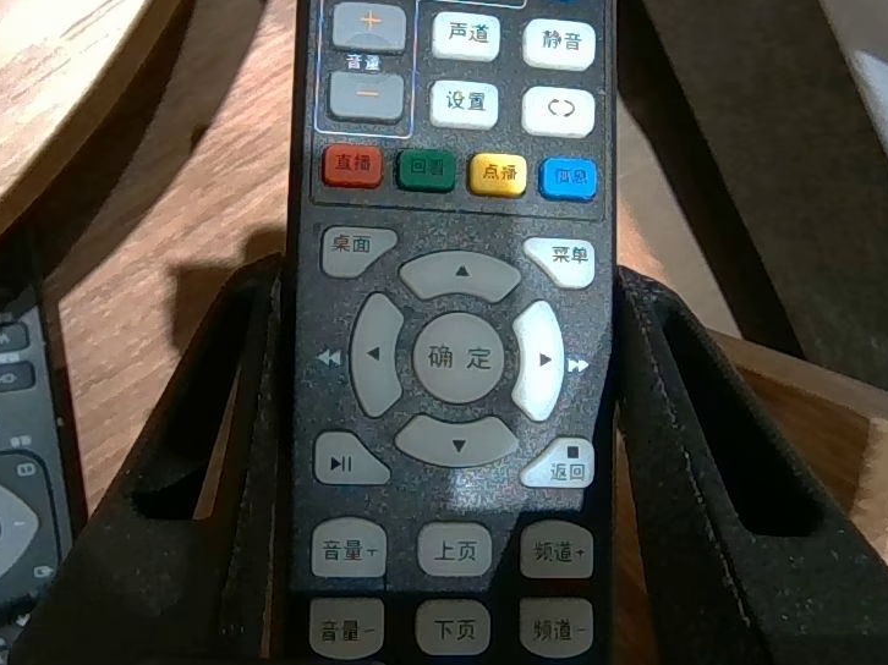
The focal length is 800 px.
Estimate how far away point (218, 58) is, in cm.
22.2
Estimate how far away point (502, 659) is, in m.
0.09
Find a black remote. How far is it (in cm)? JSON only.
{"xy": [458, 108], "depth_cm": 9.1}
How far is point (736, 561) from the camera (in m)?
0.06
